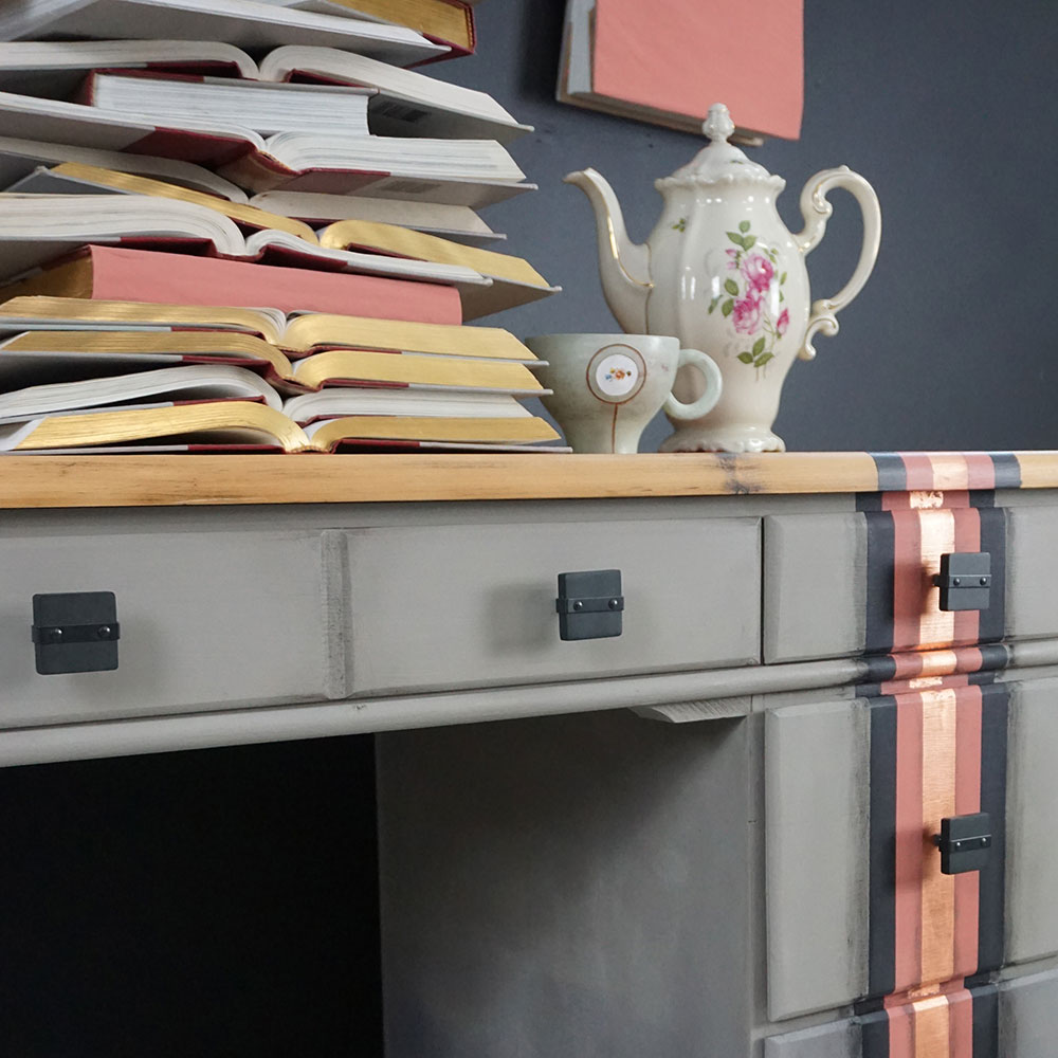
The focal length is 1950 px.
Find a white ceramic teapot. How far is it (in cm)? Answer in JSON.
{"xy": [727, 281], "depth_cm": 125.2}
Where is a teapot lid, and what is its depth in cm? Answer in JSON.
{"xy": [721, 159], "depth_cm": 127.8}
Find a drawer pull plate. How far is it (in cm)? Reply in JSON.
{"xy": [75, 632], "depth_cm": 99.7}
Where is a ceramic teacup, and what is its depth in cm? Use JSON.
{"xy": [617, 385], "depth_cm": 120.5}
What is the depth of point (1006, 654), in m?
1.246
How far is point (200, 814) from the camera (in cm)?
147.9
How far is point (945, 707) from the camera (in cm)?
122.0
